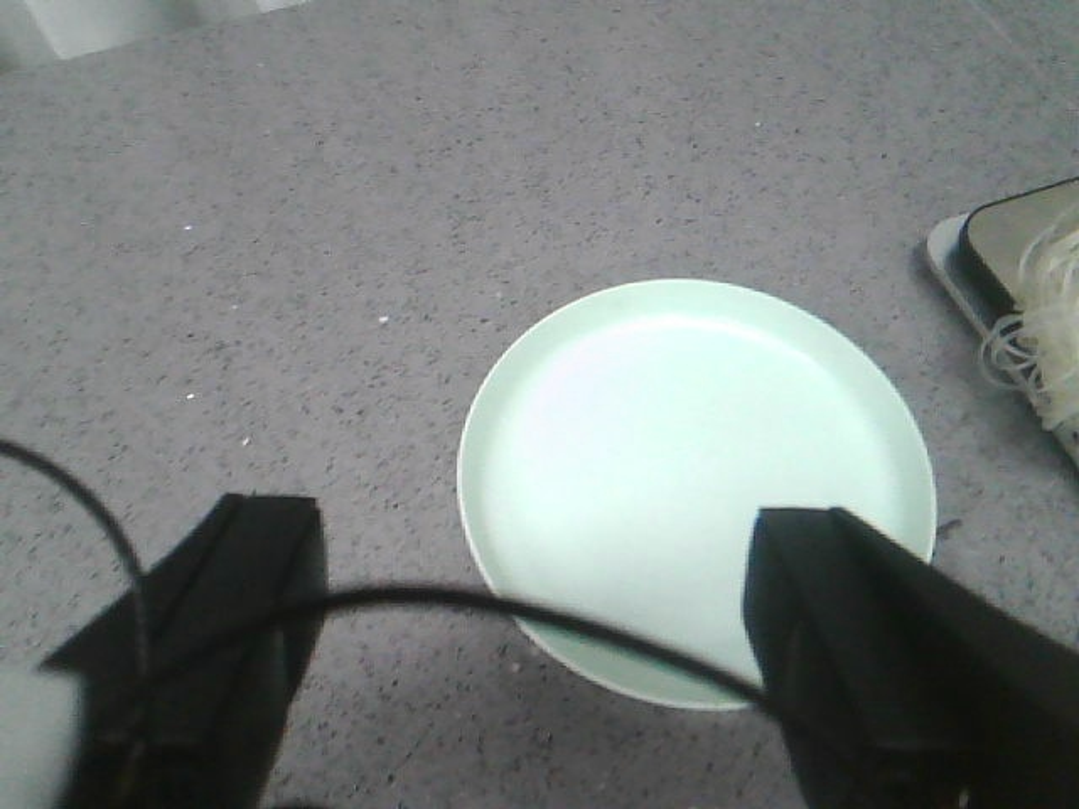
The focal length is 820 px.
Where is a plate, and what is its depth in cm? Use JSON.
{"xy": [665, 408], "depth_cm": 35.5}
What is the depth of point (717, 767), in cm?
28.5
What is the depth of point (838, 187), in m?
0.42
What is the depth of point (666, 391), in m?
0.36
